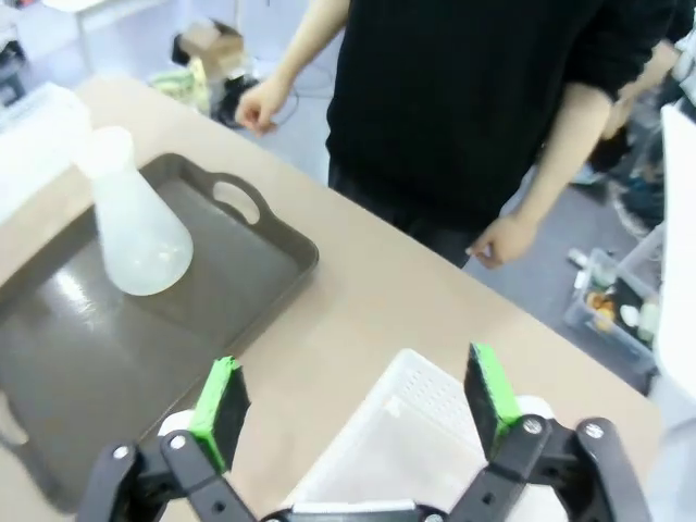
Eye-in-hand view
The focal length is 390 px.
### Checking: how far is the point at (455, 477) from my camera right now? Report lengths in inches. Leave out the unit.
12.8

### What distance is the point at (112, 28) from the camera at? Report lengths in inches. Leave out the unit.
106.7

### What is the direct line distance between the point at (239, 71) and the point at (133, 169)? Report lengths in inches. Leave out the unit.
78.3

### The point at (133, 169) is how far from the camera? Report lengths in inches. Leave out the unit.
11.8

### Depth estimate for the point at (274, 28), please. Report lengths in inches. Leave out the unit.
105.8

